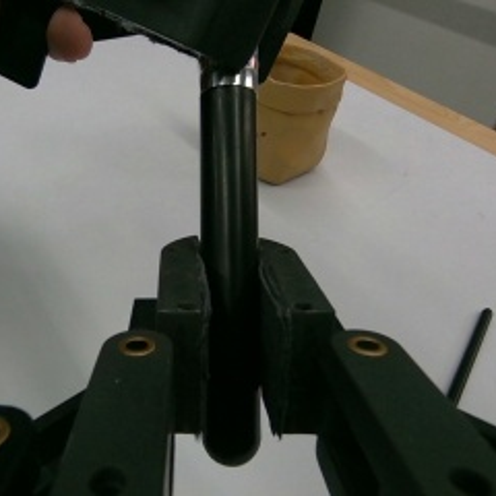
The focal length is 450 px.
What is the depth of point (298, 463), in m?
0.19
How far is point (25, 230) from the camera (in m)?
0.28
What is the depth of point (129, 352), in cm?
6.8
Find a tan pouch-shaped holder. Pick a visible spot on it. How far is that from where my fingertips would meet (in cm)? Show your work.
Where the fingertips would meet: pixel (220, 273), depth ≈ 11.2 cm
Tan pouch-shaped holder: pixel (302, 87), depth ≈ 28.1 cm
Ahead = object depth - fingertip depth = 28.1 - 11.2 = 16.9 cm
Right of the fingertips ≈ 6.5 cm
Down from the fingertips ≈ -10.7 cm
Distance = sqrt(ahead^2 + right^2 + down^2) = sqrt(16.9^2 + 6.5^2 + (-10.7)^2) = 21.0 cm
